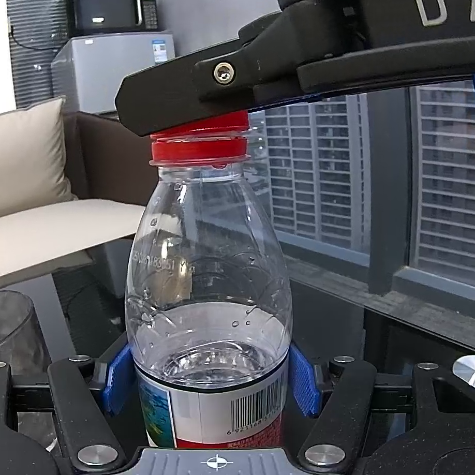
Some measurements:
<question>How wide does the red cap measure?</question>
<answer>1.4cm.</answer>
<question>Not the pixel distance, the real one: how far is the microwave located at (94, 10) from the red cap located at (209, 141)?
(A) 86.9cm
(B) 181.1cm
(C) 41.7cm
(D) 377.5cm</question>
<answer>(B)</answer>
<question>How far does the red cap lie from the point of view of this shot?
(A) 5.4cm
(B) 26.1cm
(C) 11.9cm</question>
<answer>(C)</answer>
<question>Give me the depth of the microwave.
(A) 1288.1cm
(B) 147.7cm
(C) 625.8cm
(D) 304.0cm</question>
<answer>(B)</answer>
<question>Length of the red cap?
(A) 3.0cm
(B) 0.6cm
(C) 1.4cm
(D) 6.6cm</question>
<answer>(A)</answer>
